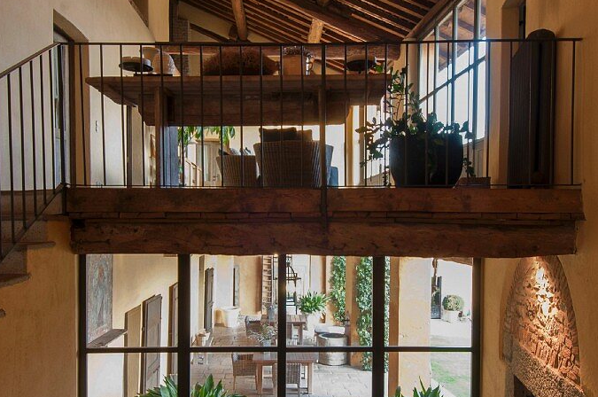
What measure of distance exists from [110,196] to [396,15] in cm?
562

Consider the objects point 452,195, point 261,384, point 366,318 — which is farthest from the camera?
point 366,318

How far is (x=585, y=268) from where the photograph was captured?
2891 mm

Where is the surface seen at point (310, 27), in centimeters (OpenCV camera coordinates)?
(21, -316, 1042)

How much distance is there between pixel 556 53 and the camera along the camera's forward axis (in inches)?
129

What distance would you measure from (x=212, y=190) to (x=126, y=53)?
5.74 m

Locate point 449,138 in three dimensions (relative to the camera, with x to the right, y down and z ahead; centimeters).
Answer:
(92, -36, 339)

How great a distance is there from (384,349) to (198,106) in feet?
9.22

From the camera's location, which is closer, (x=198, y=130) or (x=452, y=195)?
(x=452, y=195)

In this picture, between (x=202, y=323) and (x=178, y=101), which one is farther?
(x=202, y=323)

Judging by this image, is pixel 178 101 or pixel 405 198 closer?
pixel 405 198

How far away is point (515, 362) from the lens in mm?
4032

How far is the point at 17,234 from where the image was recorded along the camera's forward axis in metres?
2.74

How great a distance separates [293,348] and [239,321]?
8.89 feet

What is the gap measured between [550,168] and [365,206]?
3.69 feet

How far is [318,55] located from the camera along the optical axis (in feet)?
33.1

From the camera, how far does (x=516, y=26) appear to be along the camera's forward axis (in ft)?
15.1

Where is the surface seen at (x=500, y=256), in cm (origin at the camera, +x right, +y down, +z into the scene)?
(117, 34, 318)

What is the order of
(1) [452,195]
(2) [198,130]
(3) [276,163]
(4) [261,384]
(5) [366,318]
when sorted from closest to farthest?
1. (1) [452,195]
2. (3) [276,163]
3. (4) [261,384]
4. (5) [366,318]
5. (2) [198,130]

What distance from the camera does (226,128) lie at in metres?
11.2

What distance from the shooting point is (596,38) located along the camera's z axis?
2.83 metres

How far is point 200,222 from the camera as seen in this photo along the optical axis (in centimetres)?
328

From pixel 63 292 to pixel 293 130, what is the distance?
6.97ft
